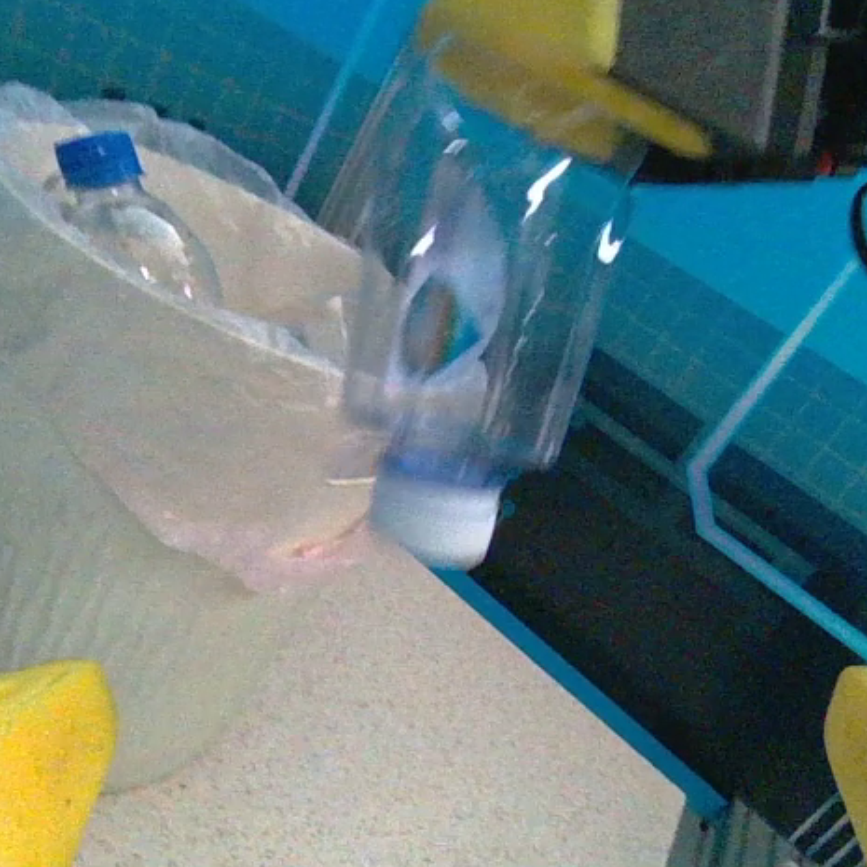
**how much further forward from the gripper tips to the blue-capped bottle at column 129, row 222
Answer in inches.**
Depth-wise, along the approach, the blue-capped bottle at column 129, row 222 lies in front of the fingers by 9.4 in.

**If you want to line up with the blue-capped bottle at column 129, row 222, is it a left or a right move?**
Relative to the end effector, the blue-capped bottle at column 129, row 222 falls on the left.

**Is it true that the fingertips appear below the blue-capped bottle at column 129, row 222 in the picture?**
Yes.

